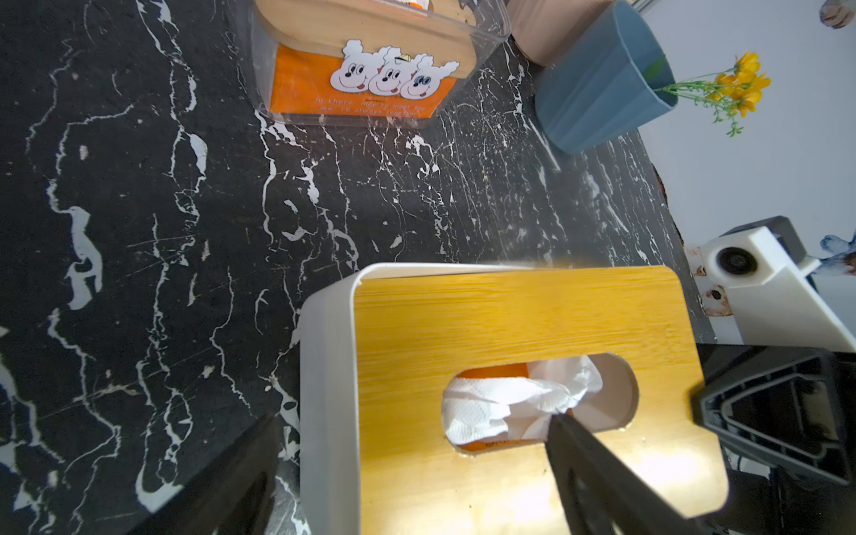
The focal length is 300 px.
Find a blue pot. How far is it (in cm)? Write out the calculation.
Position in the image: (595, 99)
Endpoints: (578, 40), (624, 132)
Span in pixels = sqrt((624 - 578)**2 + (132 - 40)**2) = 103 px
True span ~ 11.7 cm
Distance from the camera = focal length * true span / span in pixels = 300 * 11.7 / 103 = 34.1 cm
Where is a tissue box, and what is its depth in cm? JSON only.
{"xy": [388, 478], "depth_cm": 11.9}
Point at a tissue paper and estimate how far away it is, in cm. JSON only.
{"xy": [504, 407], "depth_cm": 14.7}
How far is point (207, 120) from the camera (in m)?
0.20
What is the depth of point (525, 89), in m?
0.42
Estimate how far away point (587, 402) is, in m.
0.18
